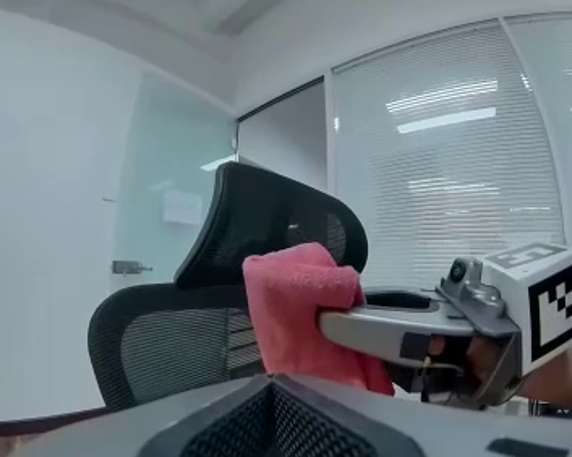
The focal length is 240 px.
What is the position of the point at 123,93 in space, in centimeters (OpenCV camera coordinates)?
(-107.4, -94.5, 136.4)

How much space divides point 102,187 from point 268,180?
1402 mm

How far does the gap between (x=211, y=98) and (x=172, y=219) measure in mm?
1141

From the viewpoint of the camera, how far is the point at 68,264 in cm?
106.7

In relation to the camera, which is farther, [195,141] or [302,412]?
[195,141]

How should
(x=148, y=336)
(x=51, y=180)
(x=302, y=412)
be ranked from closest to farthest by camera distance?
(x=302, y=412), (x=148, y=336), (x=51, y=180)

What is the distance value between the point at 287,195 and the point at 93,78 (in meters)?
1.749

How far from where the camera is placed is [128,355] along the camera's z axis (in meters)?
0.220

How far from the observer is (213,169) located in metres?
1.880

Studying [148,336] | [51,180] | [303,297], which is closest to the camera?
[303,297]

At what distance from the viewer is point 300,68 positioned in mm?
1717

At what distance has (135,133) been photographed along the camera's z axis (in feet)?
4.653

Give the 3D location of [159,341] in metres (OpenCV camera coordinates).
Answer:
(-0.152, 0.135, 0.254)

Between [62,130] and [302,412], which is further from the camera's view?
[62,130]

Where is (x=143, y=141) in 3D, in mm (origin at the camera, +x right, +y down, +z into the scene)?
(-945, -601, 1458)

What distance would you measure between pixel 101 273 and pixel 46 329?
46.1 cm

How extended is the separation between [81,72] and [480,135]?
2.290 metres

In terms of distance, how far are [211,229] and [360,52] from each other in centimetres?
173.8

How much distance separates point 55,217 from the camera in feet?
3.384

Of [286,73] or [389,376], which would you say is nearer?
[389,376]

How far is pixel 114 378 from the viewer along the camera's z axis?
19.6 cm

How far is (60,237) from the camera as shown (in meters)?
1.045

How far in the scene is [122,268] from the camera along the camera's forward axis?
1298mm
